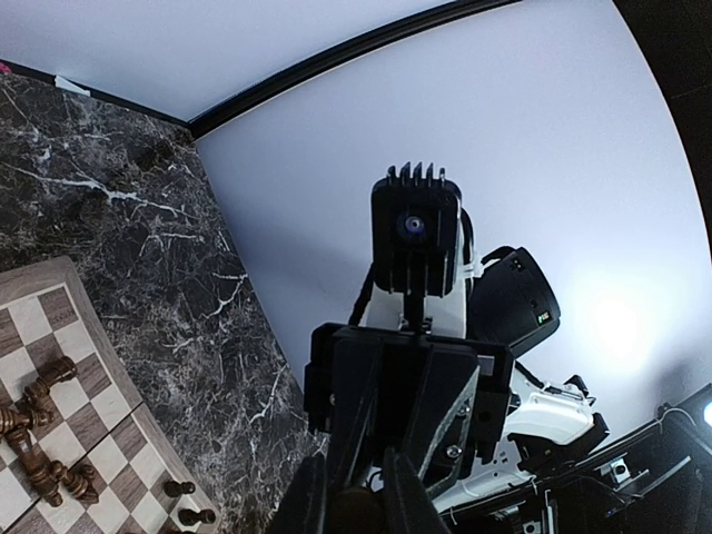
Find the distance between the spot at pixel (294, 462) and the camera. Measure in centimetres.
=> 53.6 centimetres
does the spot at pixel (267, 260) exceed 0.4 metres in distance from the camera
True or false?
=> true
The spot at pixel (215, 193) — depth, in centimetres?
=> 72.5 centimetres
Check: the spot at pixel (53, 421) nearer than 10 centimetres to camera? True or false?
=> false
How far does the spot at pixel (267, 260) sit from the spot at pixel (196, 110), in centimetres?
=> 32.9 centimetres
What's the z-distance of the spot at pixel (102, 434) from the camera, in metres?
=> 0.232 metres
